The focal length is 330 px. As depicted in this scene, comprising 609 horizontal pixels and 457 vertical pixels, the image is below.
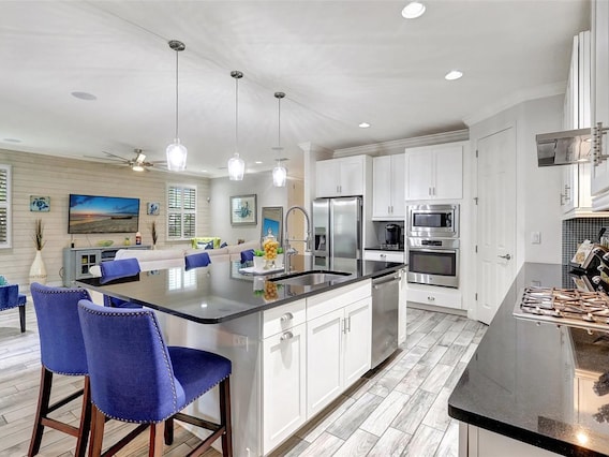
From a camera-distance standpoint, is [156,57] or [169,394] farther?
[156,57]

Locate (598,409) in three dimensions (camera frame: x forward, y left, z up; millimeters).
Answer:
(652, -586, -360)

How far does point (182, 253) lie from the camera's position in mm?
4815

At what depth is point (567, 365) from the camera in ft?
2.81

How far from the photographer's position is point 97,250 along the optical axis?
688 cm

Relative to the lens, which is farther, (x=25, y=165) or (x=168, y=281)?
(x=25, y=165)

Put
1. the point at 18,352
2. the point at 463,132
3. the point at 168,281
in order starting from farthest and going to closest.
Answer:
the point at 463,132, the point at 18,352, the point at 168,281

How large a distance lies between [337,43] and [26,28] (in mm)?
2160

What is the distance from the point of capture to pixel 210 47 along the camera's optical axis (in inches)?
99.9

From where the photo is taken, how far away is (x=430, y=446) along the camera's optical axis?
72.8 inches

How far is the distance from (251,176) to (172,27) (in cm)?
647

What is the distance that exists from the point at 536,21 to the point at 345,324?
7.86 feet

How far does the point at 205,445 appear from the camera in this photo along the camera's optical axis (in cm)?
150

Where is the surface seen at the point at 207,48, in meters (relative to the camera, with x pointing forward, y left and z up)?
(2.55, 0.75, 1.39)

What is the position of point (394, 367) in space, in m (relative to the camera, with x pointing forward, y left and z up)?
(2.86, -0.78, -1.21)

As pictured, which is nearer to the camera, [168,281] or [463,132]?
[168,281]

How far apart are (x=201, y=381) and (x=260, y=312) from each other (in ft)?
1.23

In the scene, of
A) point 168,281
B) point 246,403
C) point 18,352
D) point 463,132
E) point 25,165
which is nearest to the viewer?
point 246,403

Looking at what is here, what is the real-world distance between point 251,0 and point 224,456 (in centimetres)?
253

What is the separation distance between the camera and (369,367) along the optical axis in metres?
2.58

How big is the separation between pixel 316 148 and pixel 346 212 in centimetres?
127

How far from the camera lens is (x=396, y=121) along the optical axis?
14.3ft

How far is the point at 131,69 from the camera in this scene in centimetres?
290
